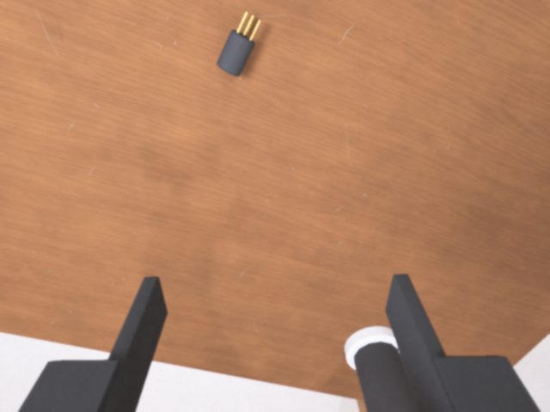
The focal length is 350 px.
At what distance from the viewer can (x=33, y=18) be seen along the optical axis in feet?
1.04

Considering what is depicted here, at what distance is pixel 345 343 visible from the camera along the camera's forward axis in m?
0.56

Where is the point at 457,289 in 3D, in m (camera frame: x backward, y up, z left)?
(-0.513, -0.122, -0.265)

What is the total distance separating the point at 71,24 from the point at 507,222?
1.762 ft

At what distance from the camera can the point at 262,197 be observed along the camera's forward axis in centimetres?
42.2

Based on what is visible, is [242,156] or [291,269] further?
[291,269]

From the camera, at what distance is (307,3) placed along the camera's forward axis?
32.1 centimetres

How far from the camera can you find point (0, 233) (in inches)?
16.94

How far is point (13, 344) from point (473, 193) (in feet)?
6.05

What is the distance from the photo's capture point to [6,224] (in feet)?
1.39

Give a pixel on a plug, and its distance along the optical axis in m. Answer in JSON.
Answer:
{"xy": [237, 49], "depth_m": 0.314}

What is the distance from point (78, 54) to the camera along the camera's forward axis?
33.4cm

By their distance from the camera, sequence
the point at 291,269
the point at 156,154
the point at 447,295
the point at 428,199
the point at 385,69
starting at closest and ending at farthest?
the point at 385,69, the point at 156,154, the point at 428,199, the point at 291,269, the point at 447,295

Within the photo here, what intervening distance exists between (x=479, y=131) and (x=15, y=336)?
72.05 inches

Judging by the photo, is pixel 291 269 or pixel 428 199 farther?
pixel 291 269

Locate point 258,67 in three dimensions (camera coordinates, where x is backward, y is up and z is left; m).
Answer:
(-0.347, 0.136, 0.016)

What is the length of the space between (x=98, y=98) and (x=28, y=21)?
8.2 centimetres

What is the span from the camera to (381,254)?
47.3 centimetres
